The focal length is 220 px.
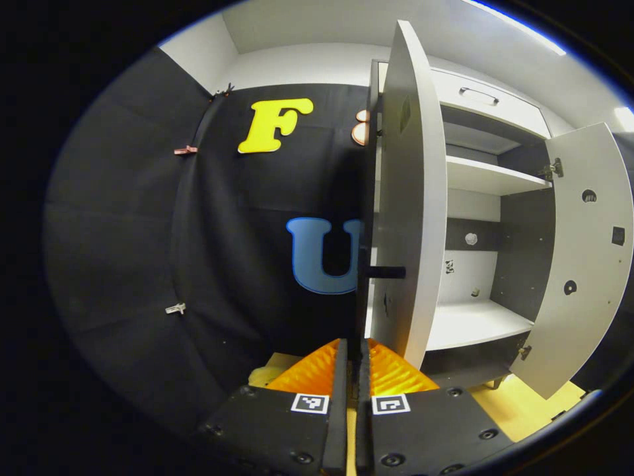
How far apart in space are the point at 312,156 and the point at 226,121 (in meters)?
0.451

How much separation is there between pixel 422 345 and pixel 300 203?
67.7 cm

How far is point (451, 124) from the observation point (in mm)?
413

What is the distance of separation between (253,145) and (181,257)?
0.560 m

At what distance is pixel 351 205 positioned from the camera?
0.721m

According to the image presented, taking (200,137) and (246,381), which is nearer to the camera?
(200,137)

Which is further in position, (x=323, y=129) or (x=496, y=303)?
(x=323, y=129)

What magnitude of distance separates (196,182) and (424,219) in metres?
0.868

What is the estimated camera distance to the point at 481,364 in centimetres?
40.5

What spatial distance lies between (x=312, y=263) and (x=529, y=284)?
72.5 cm

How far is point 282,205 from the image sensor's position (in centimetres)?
74.5

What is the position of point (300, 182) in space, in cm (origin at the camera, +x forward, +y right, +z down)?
(73.5, -6.3, -21.9)

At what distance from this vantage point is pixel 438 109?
0.322 ft

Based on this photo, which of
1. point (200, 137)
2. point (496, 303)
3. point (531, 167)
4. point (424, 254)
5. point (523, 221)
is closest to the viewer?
point (424, 254)

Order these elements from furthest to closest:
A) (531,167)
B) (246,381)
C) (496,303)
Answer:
(246,381) → (496,303) → (531,167)

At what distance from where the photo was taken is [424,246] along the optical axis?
0.108m

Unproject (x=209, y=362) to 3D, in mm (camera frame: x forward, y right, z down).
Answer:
(763, -561, 656)

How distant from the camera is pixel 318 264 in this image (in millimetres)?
748

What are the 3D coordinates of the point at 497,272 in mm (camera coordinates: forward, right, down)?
(555, 637, 140)

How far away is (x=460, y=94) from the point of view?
29.6 centimetres

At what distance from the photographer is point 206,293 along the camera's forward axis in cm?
76.9

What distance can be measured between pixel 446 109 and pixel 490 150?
13.95 inches

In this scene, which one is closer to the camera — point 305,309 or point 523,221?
point 523,221
